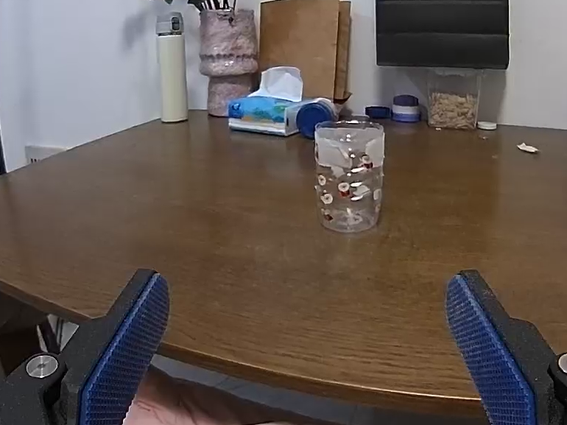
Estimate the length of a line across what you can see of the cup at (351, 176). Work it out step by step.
Physical span ≈ 6.0 cm
Opposite edges: (316, 176), (382, 176)
Span in pixels = 382 − 316 = 66 px
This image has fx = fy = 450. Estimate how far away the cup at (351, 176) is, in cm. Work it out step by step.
Distance from the camera = focal length × physical span ÷ span in pixels = 450 × 6.0 ÷ 66 = 40.9 cm
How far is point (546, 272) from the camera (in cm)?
33.0
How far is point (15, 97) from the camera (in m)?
1.37
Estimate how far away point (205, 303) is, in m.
0.31
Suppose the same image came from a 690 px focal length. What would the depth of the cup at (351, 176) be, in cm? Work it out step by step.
Distance from the camera = focal length × physical span ÷ span in pixels = 690 × 6.0 ÷ 66 = 62.7 cm
